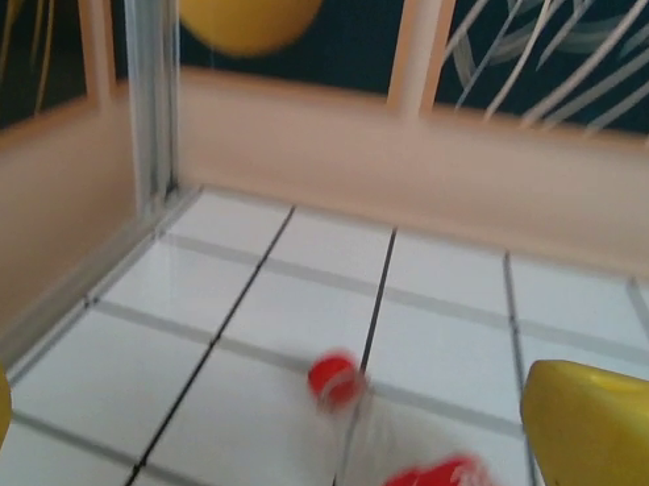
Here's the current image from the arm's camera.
Give the straight-line distance between the red label near (458, 482) and the tool tip.
I estimate 16.5 centimeters.
Left/right offset of the pink-labelled bottle near (373, 474) with respect to the end effector?
5.9 centimeters to the right, roughly.
How far to go forward till I'm level with the pink-labelled bottle near (373, 474)?
Approximately 11.1 centimeters.
